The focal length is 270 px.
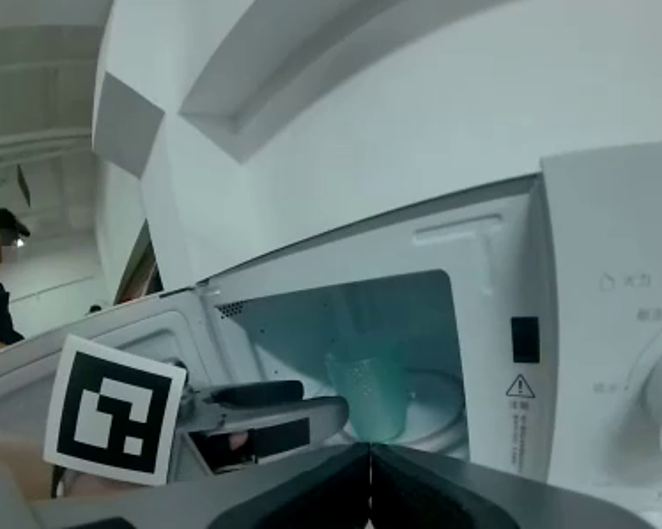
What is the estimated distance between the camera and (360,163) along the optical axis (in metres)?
0.477

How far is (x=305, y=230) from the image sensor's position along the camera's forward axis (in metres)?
0.604

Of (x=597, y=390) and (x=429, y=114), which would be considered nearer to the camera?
(x=597, y=390)

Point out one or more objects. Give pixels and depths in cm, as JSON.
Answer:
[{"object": "cup", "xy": [377, 395], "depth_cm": 21.7}]

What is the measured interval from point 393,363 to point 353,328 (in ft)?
0.864

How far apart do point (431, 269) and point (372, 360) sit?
126 mm

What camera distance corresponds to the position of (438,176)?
15.04 inches

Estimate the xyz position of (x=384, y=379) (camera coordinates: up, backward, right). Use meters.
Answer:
(-0.102, -0.219, 0.046)

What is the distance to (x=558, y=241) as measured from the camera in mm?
58

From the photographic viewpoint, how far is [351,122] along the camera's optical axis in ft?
1.557

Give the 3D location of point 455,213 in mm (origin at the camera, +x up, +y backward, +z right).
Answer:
(23, -107, 52)

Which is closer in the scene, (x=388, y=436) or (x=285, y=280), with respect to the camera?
(x=285, y=280)

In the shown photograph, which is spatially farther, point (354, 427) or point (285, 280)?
point (354, 427)

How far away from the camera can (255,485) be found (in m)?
0.063

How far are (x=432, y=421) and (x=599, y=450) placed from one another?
0.712 ft

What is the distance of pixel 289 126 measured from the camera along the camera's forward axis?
587mm

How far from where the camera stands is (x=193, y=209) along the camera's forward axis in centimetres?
64.5

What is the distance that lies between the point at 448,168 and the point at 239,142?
59.0 centimetres
